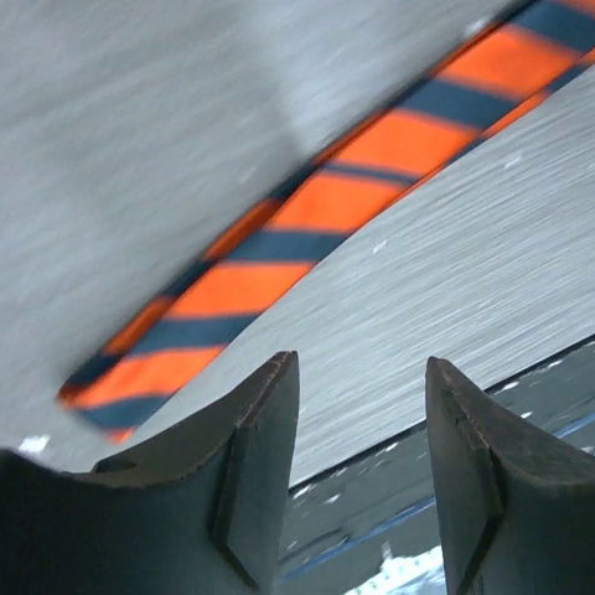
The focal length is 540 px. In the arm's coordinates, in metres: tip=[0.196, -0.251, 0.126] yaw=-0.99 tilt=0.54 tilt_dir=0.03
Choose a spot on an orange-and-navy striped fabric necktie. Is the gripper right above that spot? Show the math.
Orange-and-navy striped fabric necktie: pixel (542, 42)
Where the gripper would land: (296, 253)
Error right in the image: about 0.111 m
Error up in the image: about 0.085 m
Image right, in the arm's axes = (cos(yaw), sin(yaw)) = (cos(-0.99), sin(-0.99)) = (0.549, -0.836)
Image up, in the arm's axes = (-sin(yaw), cos(yaw)) = (0.836, 0.549)
Move = error right * image right + error up * image up = 0.111 * (0.549, -0.836) + 0.085 * (0.836, 0.549) = (0.132, -0.046) m
Target = tip + move = (0.196, -0.251) + (0.132, -0.046) = (0.328, -0.297) m
Distance to move = sqrt(0.132^2 + (-0.046)^2) = 0.140 m
Lined up (within 0.02 m)? 0.140 >= 0.02, so no
